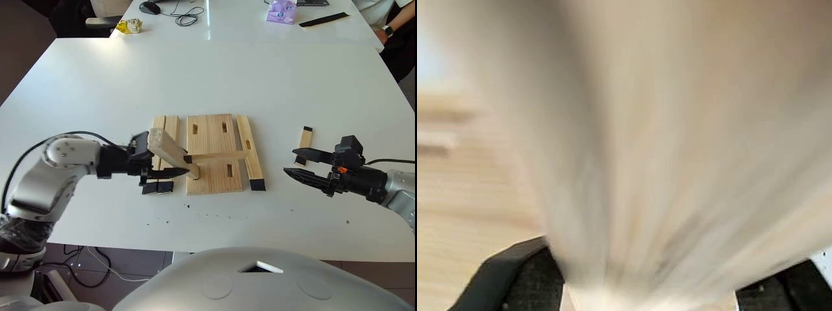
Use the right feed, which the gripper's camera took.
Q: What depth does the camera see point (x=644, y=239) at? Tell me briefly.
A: 6.7 cm, roughly.
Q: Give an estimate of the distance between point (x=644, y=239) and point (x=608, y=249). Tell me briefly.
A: approx 0.8 cm
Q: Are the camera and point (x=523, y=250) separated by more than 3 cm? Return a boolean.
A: true
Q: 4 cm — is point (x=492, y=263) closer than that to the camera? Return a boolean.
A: false
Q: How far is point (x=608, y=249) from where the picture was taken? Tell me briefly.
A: 7.0 cm or so.
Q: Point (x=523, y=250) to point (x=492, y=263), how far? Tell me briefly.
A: roughly 0.6 cm
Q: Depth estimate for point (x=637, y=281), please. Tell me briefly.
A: That's 7.3 cm.
